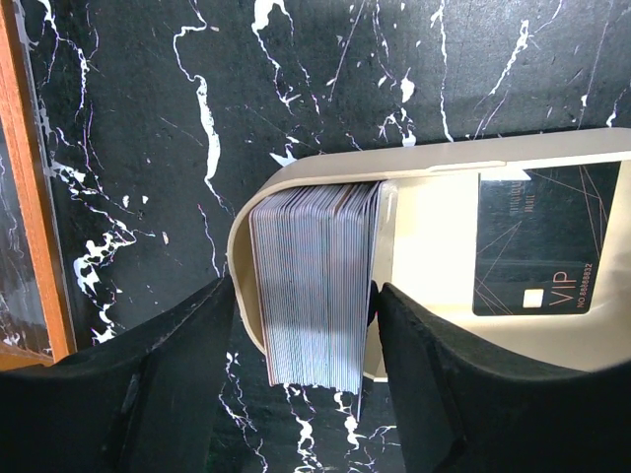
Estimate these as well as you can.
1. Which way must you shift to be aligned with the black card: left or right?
right
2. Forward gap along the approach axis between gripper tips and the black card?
~1.4 inches
